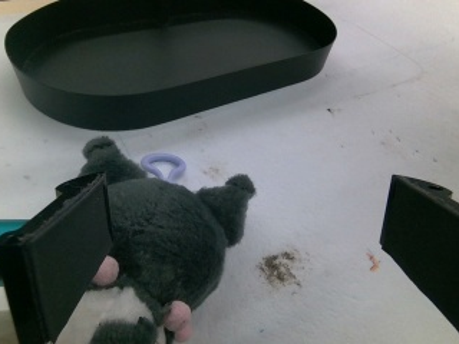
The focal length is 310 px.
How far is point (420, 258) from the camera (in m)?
0.082
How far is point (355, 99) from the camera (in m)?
0.284
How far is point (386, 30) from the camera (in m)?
0.399
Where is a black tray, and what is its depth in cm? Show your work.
Pixel: (126, 63)
Opposite edges: (13, 65), (323, 65)
Apparent size = 323 - 13 = 310 px
Physical size ≈ 26.4 cm
Distance from the camera = focal length · physical size / apparent size = 310 · 26.4 / 310 = 26.4 cm
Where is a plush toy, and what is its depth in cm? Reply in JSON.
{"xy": [178, 225], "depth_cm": 11.9}
